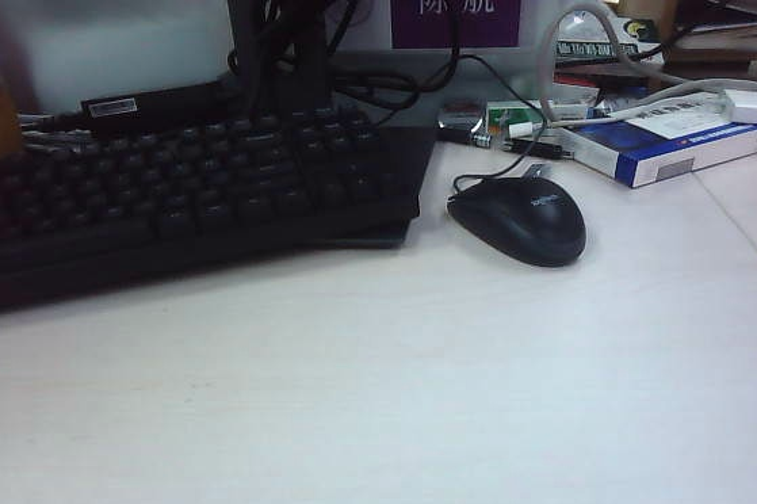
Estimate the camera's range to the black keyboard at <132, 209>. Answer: Depth: 15.1 inches.
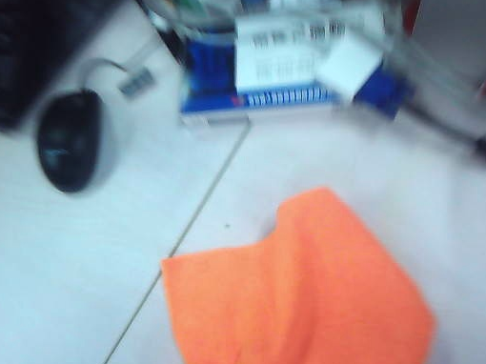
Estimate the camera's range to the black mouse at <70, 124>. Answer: Depth: 16.6 inches.
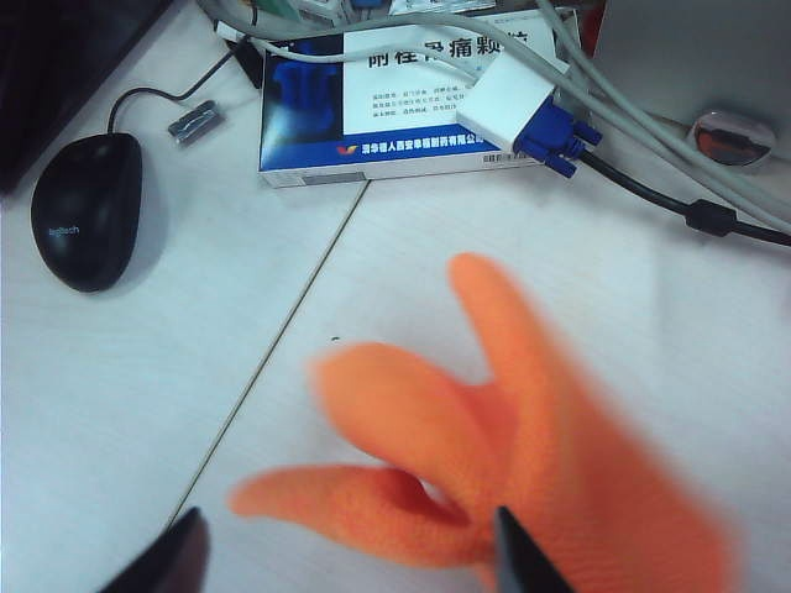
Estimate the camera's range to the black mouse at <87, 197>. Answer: Depth: 13.7 inches.
